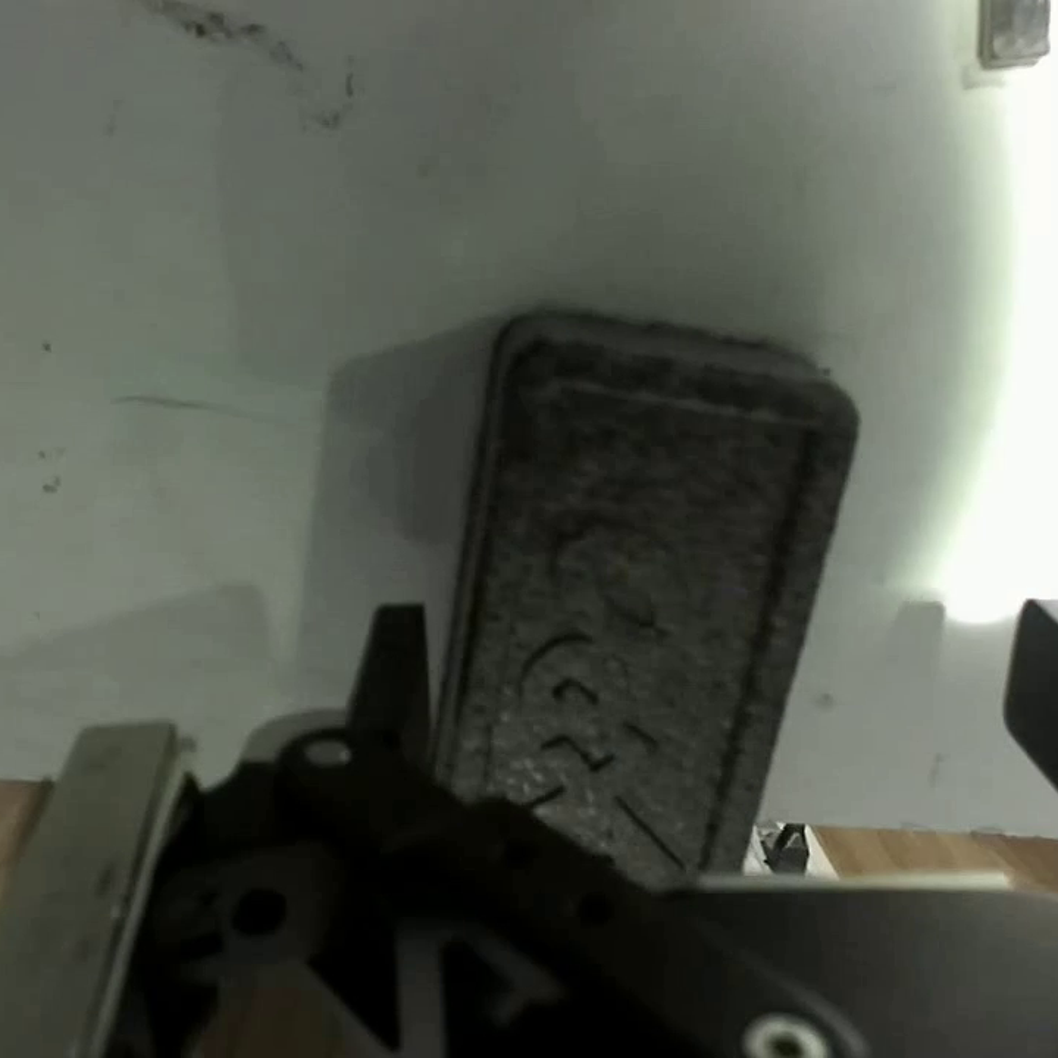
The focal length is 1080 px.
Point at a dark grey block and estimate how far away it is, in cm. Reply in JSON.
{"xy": [667, 435], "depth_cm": 15.8}
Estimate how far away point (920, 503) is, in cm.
18.2
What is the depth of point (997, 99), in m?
0.166
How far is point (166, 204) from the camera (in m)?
0.167
